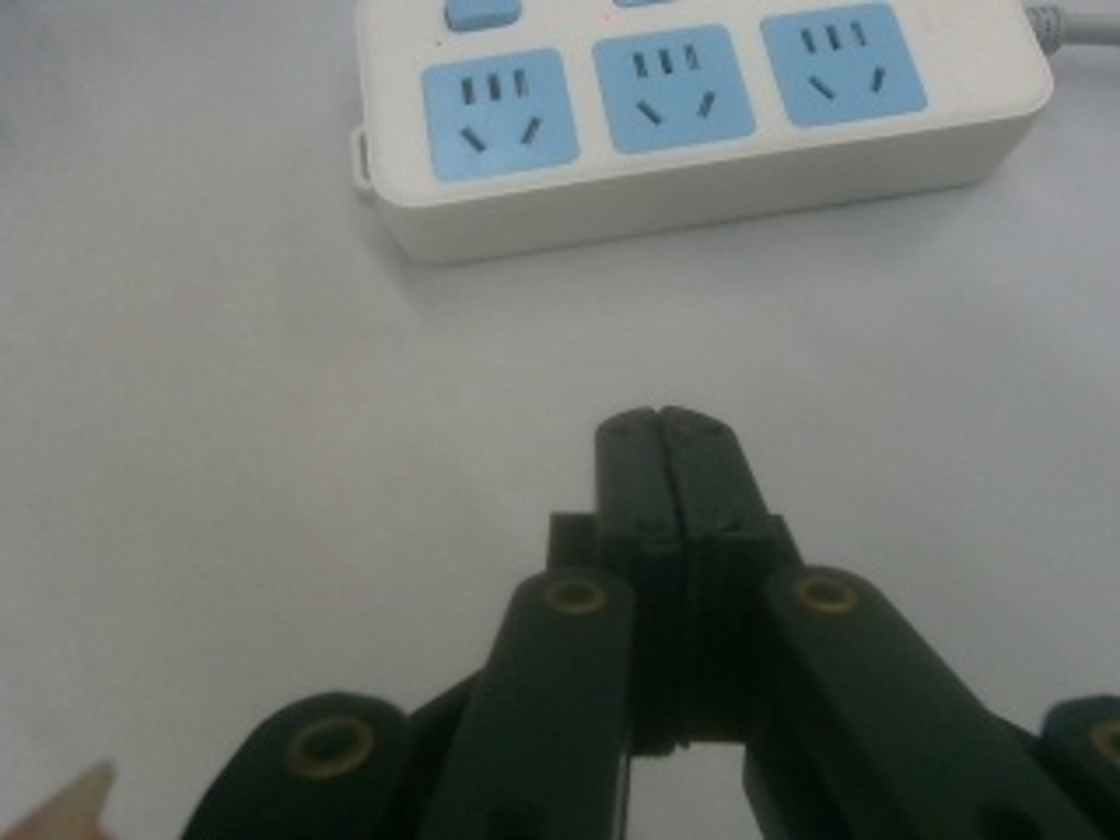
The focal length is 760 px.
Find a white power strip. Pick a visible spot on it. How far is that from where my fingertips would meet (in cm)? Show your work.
Where the fingertips would meet: at (650, 464), depth ≈ 11.2 cm
White power strip: at (579, 120), depth ≈ 18.1 cm
Forward = object depth − fingertip depth = 18.1 − 11.2 = 6.9 cm
Right of the fingertips ≈ -1.1 cm
Down from the fingertips ≈ -7.8 cm
Distance = √(forward² + right² + down²) = √(6.9² + (-1.1)² + (-7.8)²) = 10.5 cm
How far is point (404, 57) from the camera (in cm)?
18.7
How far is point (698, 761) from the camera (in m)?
0.167
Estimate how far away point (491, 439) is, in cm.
18.9
